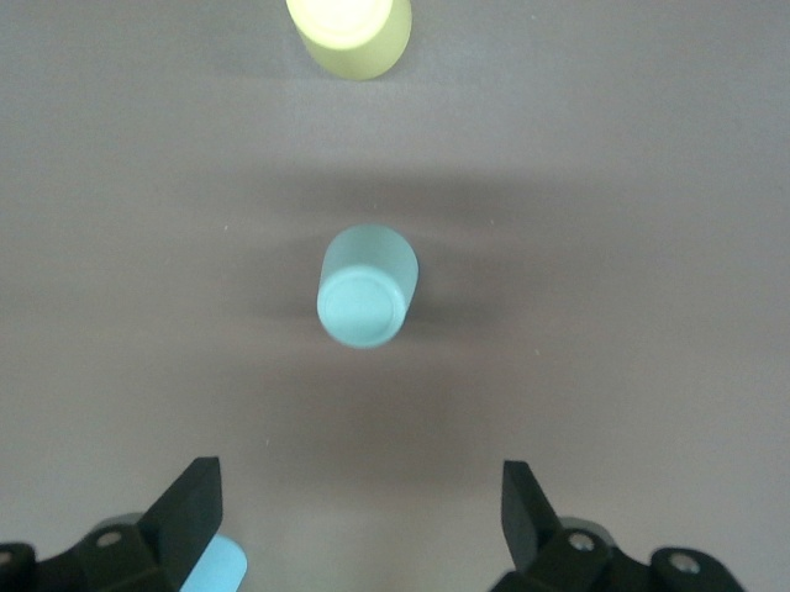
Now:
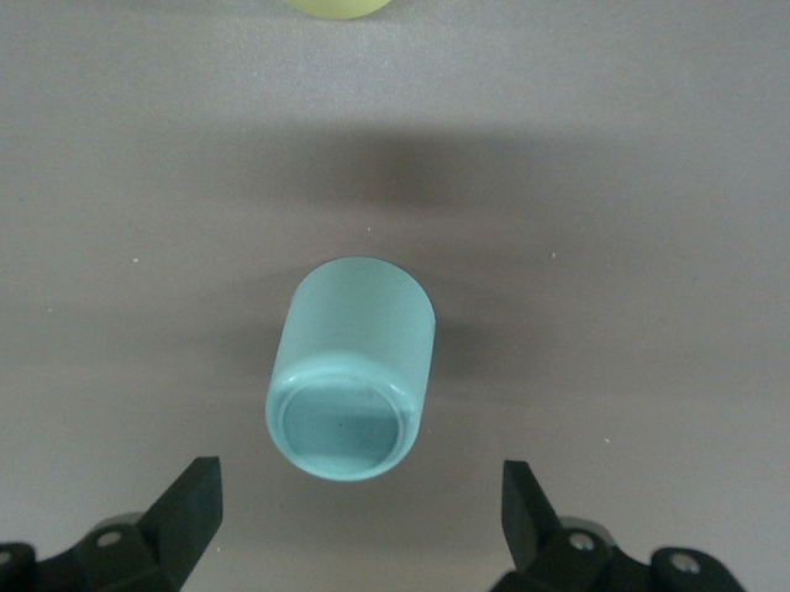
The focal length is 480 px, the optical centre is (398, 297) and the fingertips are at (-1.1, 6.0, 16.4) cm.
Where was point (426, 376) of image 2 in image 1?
[411, 290]
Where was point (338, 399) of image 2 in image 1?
[357, 290]
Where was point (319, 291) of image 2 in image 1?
[345, 239]
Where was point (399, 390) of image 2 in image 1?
[394, 288]
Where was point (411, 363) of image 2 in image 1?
[402, 278]
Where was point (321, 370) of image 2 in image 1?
[348, 275]
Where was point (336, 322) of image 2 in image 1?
[357, 253]
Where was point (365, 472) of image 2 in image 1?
[372, 341]
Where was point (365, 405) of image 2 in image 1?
[374, 294]
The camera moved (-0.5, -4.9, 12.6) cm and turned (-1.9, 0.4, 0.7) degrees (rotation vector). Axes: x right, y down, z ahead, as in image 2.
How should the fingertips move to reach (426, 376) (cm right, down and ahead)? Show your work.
Match in image 1: (411, 290)
Lens distortion: small
With the camera's turn undone = (411, 290) rotated by (1.9, -0.4, -0.7) degrees = (407, 274)
Parallax in y = 274 − 376 = -102 px
Pixels from centre = 274 − 297 = -23 px
Depth = (focal length × move down − pixels from centre × move ahead) ÷ parallax = (480 × (-4.9) − (-23) × 12.6) ÷ (-102) = (-2352 − (-289.8)) ÷ (-102) = -2062.2 ÷ (-102) = 20.2 cm
Right of the camera = (x − centre x) × depth ÷ focal length = (426 − 398) × 20.2 ÷ 480 = 1.2 cm
Down from the camera = (y − centre y) × depth ÷ focal length = (376 − 297) × 20.2 ÷ 480 = 3.3 cm
Offset = (right, down, depth) − fingertips = (1.2, 3.3, 20.2) − (-1.1, 6.0, 16.4) = (2.3, -2.7, 3.8) cm
Between the fingers? no
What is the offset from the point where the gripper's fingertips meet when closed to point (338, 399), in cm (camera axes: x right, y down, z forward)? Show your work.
Match in image 1: (357, 290)
Lens distortion: small
With the camera's turn undone = (357, 290) rotated by (1.9, -0.4, -0.7) degrees = (353, 275)
Parallax in y = 275 − 399 = -124 px
Pixels from centre = 275 − 297 = -22 px
Depth = (focal length × move down − pixels from centre × move ahead) ÷ parallax = (480 × (-4.9) − (-22) × 12.6) ÷ (-124) = (-2352 − (-277.2)) ÷ (-124) = -2074.8 ÷ (-124) = 16.7 cm
Right of the camera = (x − centre x) × depth ÷ focal length = (338 − 398) × 16.7 ÷ 480 = -2.1 cm
Down from the camera = (y − centre y) × depth ÷ focal length = (399 − 297) × 16.7 ÷ 480 = 3.5 cm
Offset = (right, down, depth) − fingertips = (-2.1, 3.5, 16.7) − (-1.1, 6.0, 16.4) = (-1.0, -2.5, 0.3) cm
Between the fingers? no
